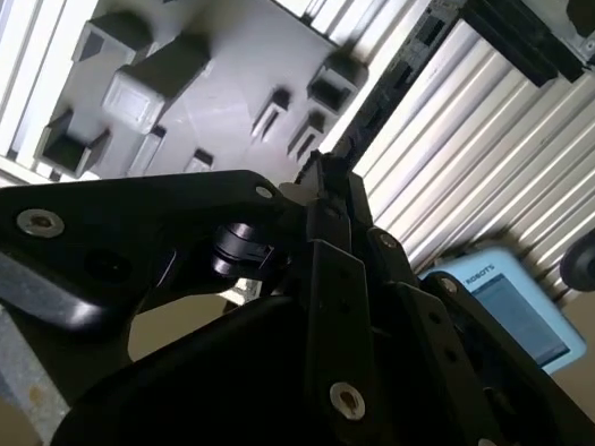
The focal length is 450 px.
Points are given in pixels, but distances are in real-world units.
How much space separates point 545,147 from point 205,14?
0.316 m

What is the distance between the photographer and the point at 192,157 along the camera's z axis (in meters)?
0.402

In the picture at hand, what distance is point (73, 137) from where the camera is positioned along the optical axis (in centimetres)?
39.8

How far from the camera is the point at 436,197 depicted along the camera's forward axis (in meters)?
0.427

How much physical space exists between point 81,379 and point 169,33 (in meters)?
0.340

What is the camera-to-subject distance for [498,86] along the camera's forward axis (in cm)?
36.7

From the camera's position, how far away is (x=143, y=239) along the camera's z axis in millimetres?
80

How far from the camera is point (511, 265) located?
427mm

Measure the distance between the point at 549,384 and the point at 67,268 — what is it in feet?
0.307

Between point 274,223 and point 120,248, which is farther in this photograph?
point 274,223

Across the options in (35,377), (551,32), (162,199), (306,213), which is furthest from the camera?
(551,32)

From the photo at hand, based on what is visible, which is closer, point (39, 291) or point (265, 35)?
point (39, 291)

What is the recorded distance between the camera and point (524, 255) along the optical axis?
46.2 cm

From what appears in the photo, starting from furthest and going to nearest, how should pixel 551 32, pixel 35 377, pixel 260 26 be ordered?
pixel 260 26 → pixel 551 32 → pixel 35 377

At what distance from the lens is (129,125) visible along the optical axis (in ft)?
0.814

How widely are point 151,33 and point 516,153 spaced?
330 millimetres

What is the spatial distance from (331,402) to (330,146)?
1.159ft

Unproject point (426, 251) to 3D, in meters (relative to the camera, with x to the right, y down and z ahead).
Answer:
(0.134, 0.030, 0.459)

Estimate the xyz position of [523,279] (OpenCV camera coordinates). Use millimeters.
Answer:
(224, 56, 436)

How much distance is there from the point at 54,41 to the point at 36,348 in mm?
373

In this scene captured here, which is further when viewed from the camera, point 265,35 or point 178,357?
point 265,35

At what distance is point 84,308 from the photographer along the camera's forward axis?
0.066m

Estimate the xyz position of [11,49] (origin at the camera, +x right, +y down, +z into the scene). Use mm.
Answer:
(-231, -141, 365)
